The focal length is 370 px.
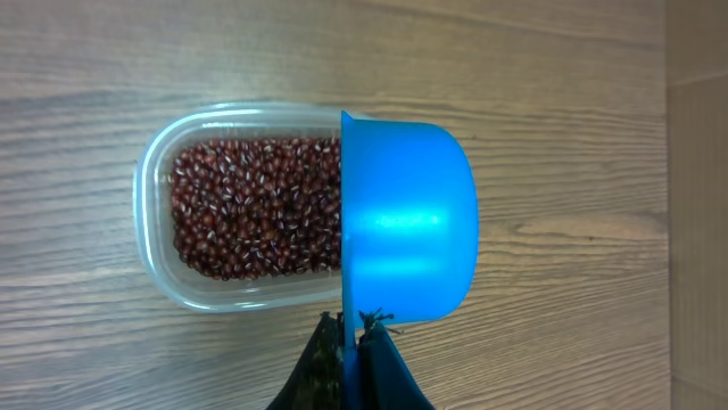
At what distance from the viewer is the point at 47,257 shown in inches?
9.21

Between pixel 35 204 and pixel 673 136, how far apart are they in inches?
25.71

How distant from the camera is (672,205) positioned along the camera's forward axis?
0.47 meters

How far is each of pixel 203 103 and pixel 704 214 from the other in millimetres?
564

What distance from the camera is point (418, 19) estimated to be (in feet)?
1.09

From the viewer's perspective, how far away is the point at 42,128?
232mm

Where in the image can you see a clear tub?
(154,228)

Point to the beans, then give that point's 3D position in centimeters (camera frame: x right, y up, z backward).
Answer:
(251, 211), at (-6.9, -0.5, -23.4)

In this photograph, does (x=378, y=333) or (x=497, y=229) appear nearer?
(x=378, y=333)

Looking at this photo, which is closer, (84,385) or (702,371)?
(84,385)

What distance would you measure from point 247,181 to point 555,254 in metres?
0.34

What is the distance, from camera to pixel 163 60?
0.26 m

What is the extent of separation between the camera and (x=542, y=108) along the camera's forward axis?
0.39m

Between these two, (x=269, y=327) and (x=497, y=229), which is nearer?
(x=269, y=327)

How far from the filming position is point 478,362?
364 mm

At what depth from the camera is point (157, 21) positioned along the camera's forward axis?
0.26 meters

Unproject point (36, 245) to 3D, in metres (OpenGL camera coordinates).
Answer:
(-0.206, -0.027, -0.232)

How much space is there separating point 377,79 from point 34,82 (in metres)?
0.24

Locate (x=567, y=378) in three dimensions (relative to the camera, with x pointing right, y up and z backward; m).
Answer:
(0.232, -0.198, -0.411)

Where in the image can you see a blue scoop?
(405, 222)
